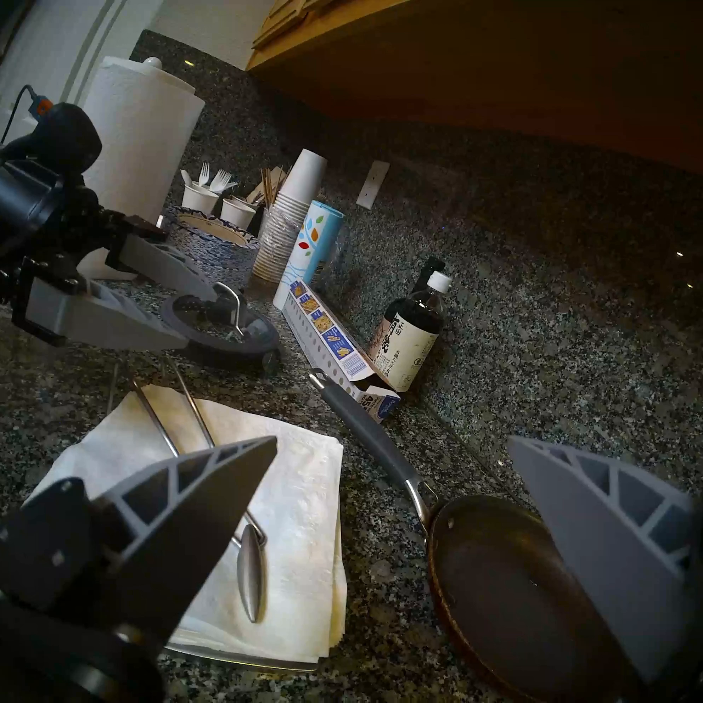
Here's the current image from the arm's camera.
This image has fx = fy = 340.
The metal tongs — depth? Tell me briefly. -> Somewhere near 165 mm.
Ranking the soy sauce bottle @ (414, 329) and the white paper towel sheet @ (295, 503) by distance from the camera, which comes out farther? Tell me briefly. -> The soy sauce bottle, by depth.
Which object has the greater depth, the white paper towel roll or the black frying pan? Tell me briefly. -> The white paper towel roll, by depth.
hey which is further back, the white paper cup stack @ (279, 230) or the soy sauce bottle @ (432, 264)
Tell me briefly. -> It's the white paper cup stack.
